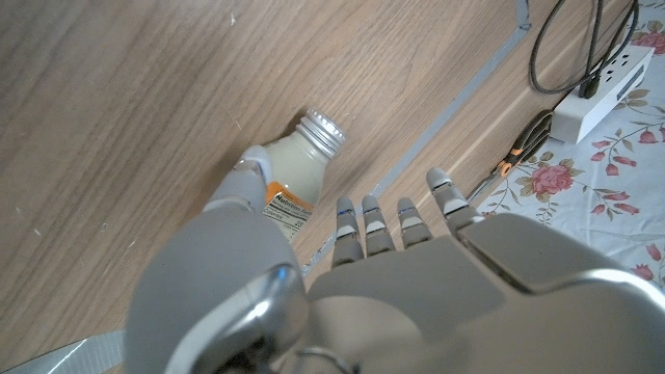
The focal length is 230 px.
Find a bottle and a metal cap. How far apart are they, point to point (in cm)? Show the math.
Bottle: at (303, 151), depth ≈ 17.6 cm
Metal cap: at (317, 128), depth ≈ 17.3 cm
Gap across the image ≈ 1.8 cm
Depth gap = 17.6 − 17.3 = 0.3 cm
Straight-line distance = √(gap across the image² + depth gap²) = √(1.8² + 0.3²) = 1.8 cm
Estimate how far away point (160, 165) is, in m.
0.176
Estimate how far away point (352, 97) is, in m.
0.220
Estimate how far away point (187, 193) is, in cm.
19.7
